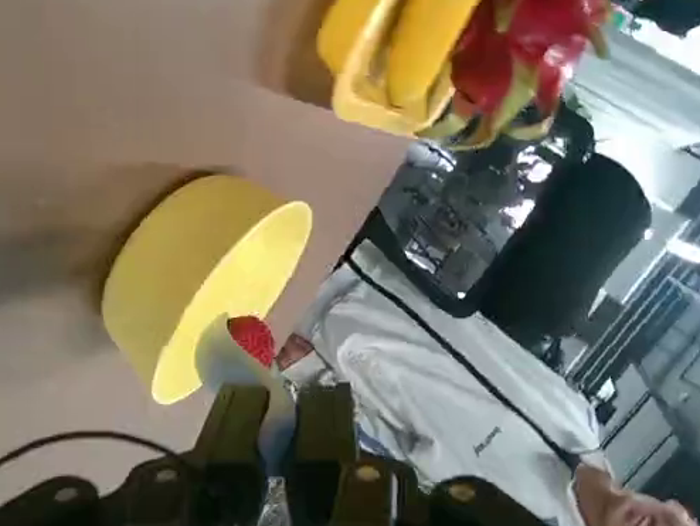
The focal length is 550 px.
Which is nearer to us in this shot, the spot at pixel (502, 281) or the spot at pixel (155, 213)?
spot at pixel (155, 213)
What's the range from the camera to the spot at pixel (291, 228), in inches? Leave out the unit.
11.5
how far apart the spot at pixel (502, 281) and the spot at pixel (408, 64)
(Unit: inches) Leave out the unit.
35.4
